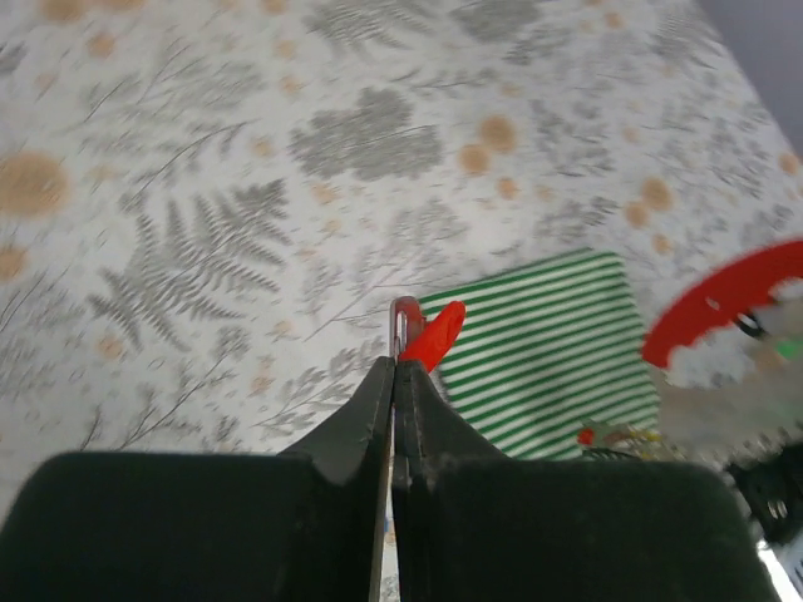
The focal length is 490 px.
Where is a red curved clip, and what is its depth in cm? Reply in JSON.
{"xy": [740, 287], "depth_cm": 24.1}
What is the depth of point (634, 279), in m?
0.460
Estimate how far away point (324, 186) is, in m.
0.381
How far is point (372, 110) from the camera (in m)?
0.411
